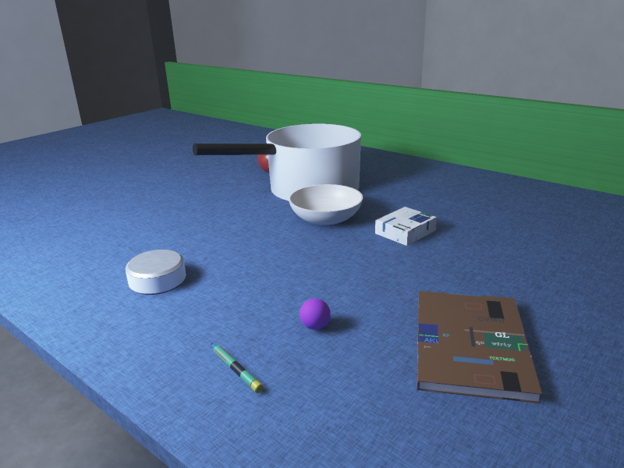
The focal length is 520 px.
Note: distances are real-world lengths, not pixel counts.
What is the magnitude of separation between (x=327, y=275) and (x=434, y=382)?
0.278 meters

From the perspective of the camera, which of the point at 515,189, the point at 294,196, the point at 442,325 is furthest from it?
the point at 515,189

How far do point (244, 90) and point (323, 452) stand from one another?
1.409 meters

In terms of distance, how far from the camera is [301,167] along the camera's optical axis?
40.79 inches

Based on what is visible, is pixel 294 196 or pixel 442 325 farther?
pixel 294 196

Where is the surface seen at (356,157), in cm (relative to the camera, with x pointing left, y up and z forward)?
(-9.2, 15.8, 108.0)

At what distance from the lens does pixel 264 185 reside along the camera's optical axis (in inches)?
46.14

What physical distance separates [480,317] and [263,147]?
556 mm

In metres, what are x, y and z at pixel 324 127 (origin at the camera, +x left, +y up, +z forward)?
(-0.028, 0.242, 1.193)

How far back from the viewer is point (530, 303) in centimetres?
71.8

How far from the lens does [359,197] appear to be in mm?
987

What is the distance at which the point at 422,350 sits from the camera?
614mm

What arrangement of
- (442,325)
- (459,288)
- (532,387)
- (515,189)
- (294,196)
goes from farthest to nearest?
(515,189)
(294,196)
(459,288)
(442,325)
(532,387)

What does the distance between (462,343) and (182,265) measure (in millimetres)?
414

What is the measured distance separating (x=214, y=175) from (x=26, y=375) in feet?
3.452

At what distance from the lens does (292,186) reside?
41.89 inches

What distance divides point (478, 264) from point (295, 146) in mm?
545

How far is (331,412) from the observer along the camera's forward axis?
0.548 m

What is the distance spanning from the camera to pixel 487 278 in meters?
0.783

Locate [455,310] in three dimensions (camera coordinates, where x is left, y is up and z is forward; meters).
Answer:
(-0.187, -0.100, 0.685)

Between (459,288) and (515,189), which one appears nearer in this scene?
(459,288)

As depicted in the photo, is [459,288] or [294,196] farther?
[294,196]

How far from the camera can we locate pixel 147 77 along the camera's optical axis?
220.9 centimetres
